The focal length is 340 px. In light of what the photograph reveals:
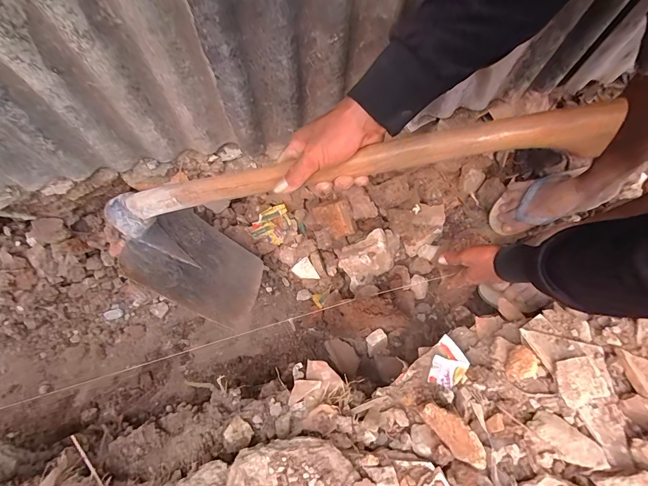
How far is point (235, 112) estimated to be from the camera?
1.732 ft

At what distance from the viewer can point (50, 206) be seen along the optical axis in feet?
2.14

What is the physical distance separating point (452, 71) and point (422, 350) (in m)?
0.38

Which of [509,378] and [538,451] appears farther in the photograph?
[509,378]

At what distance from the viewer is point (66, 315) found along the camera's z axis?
73.7 cm

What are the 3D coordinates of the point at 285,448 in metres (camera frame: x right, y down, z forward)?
(-0.045, 0.239, 0.395)

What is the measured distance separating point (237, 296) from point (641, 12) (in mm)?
827

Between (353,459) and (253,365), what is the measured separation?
1.159ft

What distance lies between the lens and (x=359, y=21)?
46.5 cm

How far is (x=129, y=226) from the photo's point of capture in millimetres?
514

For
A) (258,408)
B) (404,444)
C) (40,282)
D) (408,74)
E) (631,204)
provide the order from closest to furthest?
(408,74) < (404,444) < (258,408) < (631,204) < (40,282)

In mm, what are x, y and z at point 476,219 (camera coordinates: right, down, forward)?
(377, -57, 838)

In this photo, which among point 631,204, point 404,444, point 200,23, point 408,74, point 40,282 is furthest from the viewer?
point 40,282

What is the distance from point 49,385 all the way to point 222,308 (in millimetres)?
468

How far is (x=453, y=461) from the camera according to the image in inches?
15.96

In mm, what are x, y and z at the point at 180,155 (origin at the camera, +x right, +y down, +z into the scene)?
(-265, -163, 628)

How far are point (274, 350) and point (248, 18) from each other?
0.60 m

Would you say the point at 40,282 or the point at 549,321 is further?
the point at 40,282

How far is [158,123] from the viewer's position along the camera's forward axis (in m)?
0.54

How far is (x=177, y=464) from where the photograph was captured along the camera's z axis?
0.45 m

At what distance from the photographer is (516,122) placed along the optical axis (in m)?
0.32

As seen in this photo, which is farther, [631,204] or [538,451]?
[631,204]

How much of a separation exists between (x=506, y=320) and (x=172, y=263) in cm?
55.2
